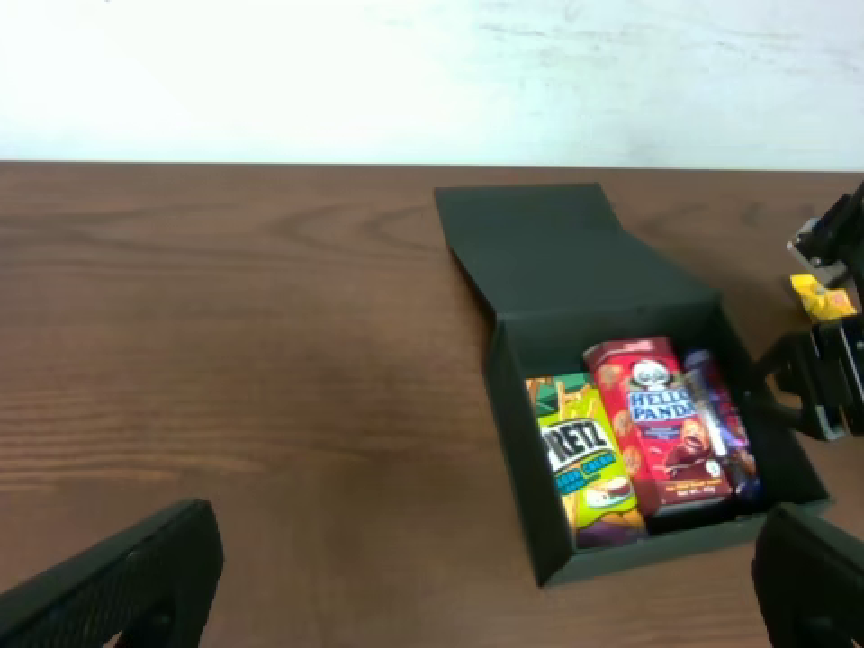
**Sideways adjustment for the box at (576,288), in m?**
Just about 0.079 metres right.

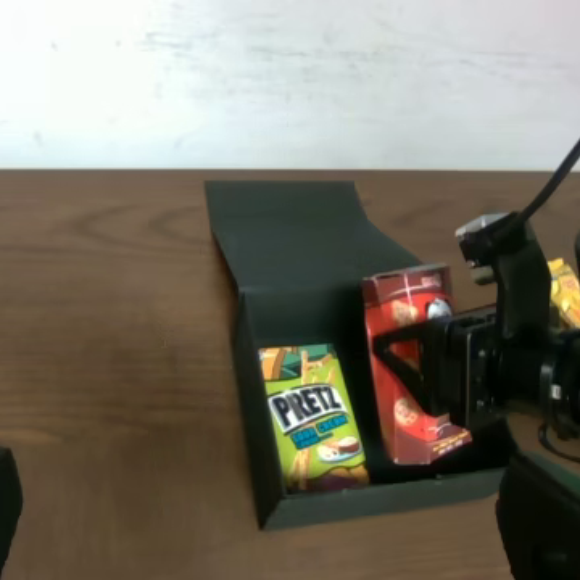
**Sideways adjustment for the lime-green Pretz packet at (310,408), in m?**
Just about 0.047 metres right.

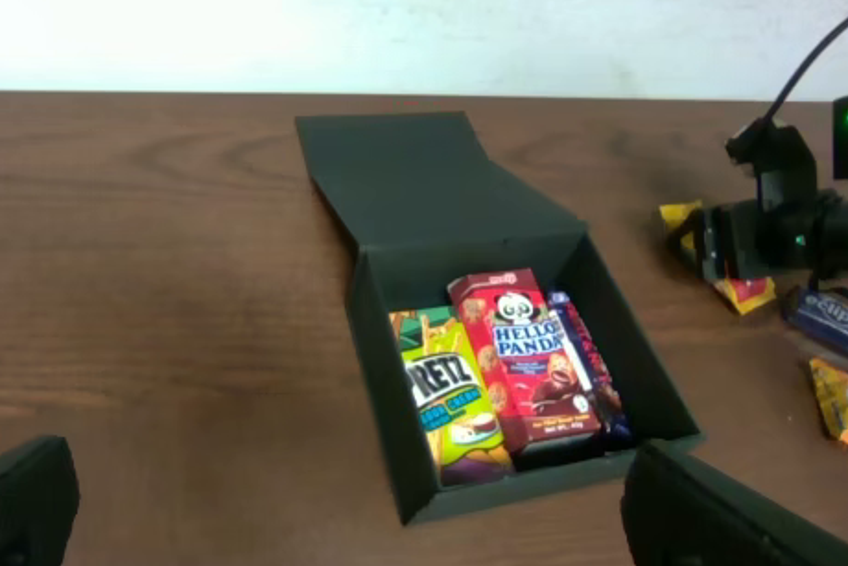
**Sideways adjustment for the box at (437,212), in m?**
Just about 0.079 metres right.

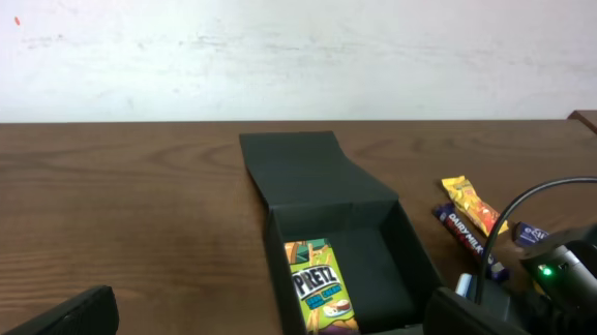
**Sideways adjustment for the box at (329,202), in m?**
Just about 0.088 metres right.

